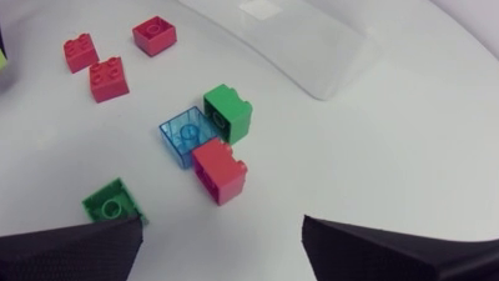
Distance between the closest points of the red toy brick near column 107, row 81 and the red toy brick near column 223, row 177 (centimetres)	10
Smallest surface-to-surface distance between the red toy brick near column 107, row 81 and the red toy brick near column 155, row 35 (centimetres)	3
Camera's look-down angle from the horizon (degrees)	58
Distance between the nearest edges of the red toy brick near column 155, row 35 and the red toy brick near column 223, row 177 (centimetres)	12
